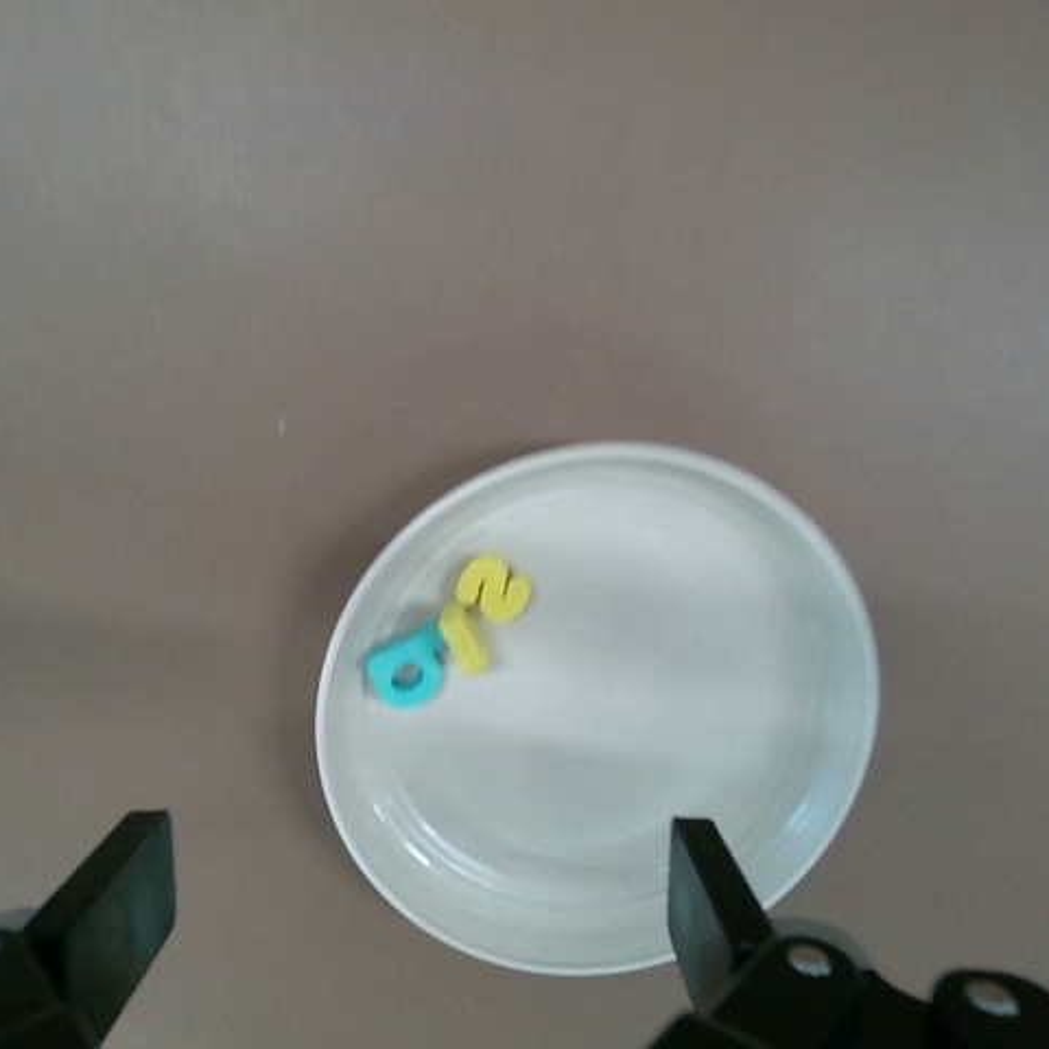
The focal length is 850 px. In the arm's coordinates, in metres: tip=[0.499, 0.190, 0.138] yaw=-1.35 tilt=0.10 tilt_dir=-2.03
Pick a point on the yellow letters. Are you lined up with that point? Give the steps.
Yellow letters: at (484, 608)
Going straight down, the gripper lands at: (418, 629)
Error right in the image ≈ 0.023 m
Error up in the image ≈ 0.006 m
Image right, in the arm's axes = (cos(yaw), sin(yaw)) = (cos(-1.35), sin(-1.35)) = (0.219, -0.976)
Image up, in the arm's axes = (-sin(yaw), cos(yaw)) = (0.976, 0.219)
Move = error right * image right + error up * image up = 0.023 * (0.219, -0.976) + 0.006 * (0.976, 0.219) = (0.011, -0.021) m
New position = tip + move = (0.499, 0.190) + (0.011, -0.021) = (0.510, 0.169) m
Length of the move = sqrt(0.011^2 + (-0.021)^2) = 0.024 m
Lined up (within 0.02 m)? 0.024 >= 0.02, so no
